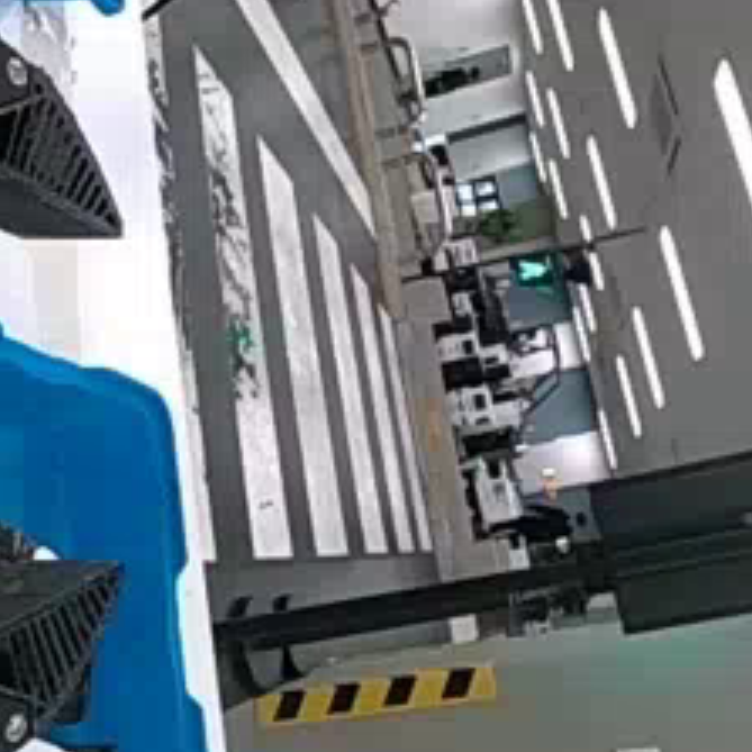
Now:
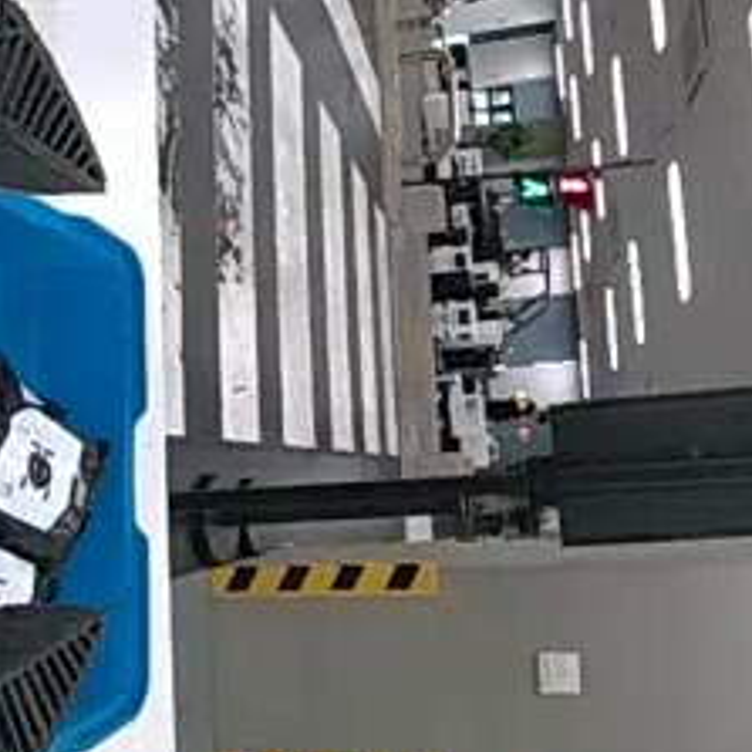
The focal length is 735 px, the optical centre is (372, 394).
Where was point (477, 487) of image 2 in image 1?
[525, 580]
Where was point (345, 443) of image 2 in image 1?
[378, 545]
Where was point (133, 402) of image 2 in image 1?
[172, 555]
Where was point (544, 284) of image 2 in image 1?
[554, 360]
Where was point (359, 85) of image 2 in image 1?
[348, 194]
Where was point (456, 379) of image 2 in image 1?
[480, 464]
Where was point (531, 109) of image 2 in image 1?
[515, 195]
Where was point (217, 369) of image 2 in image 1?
[242, 487]
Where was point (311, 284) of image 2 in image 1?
[326, 390]
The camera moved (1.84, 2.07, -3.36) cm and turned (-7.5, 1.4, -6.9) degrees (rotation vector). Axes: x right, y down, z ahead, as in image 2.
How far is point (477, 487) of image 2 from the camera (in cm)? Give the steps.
Same point in image 1: (525, 580)
Lens distortion: small
Corrected for the turn = (525, 580) rotated by (7.5, -1.4, 6.9) degrees = (486, 495)
Parallax in x = 486 − 477 = 9 px, too small to triangulate
Estimated depth ≈ 167.2 cm
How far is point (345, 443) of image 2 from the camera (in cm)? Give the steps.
Same point in image 1: (378, 545)
Lens distortion: small
Corrected for the turn = (378, 545) rotated by (7.5, -1.4, 6.9) degrees = (348, 446)
Parallax in x = 348 − 345 = 3 px, too small to triangulate
Estimated depth ≈ 467.5 cm
